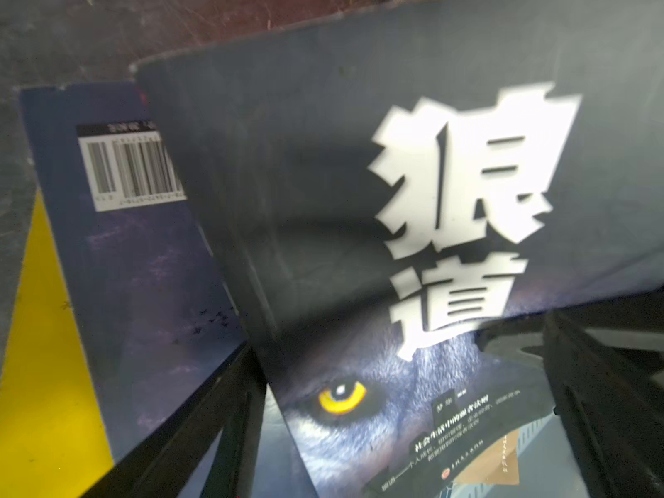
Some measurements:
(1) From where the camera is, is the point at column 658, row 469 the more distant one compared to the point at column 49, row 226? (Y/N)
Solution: N
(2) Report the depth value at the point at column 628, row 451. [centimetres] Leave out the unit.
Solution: 6.7
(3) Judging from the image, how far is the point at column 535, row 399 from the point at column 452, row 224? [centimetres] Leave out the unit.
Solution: 12.4
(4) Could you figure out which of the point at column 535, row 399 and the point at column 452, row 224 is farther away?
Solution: point at column 535, row 399
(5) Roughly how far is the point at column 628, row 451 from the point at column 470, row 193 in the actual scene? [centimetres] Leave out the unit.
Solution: 6.7
